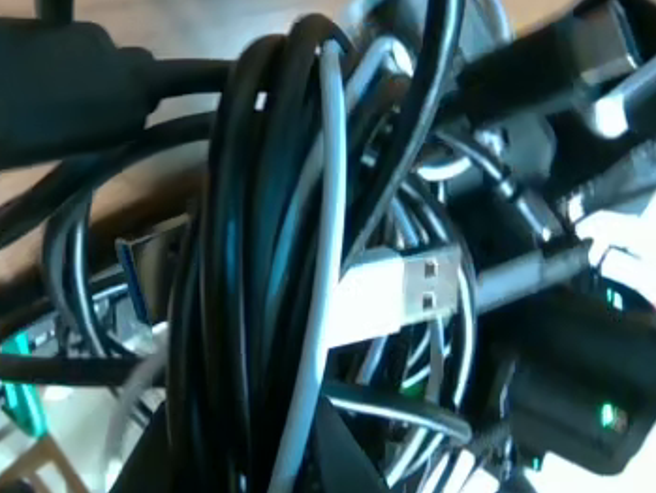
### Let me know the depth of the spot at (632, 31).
Looks like 21.2 cm.

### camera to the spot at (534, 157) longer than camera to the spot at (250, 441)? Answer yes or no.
yes

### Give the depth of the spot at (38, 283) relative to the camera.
Around 33.2 cm.

